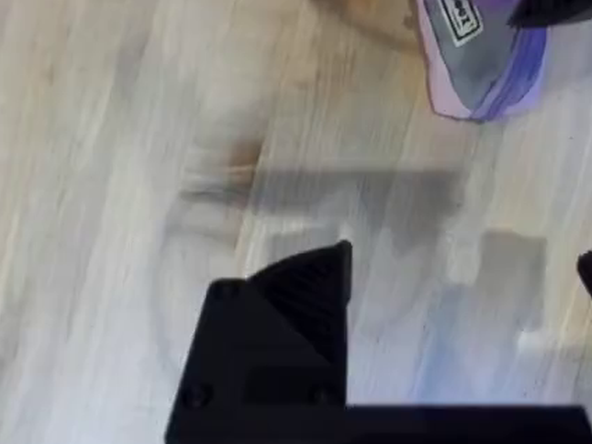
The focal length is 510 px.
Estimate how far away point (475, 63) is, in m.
0.294
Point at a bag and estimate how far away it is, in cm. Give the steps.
Position in the image: (485, 53)
Opposite edges: (424, 51), (544, 33)
Size in pixels = √((544 - 424)² + (51 - 33)²) = 121 px
Physical size ≈ 7.3 cm
Distance from the camera = focal length · physical size / size in pixels = 510 · 7.3 / 121 = 30.8 cm
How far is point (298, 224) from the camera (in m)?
0.342
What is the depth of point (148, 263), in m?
0.338
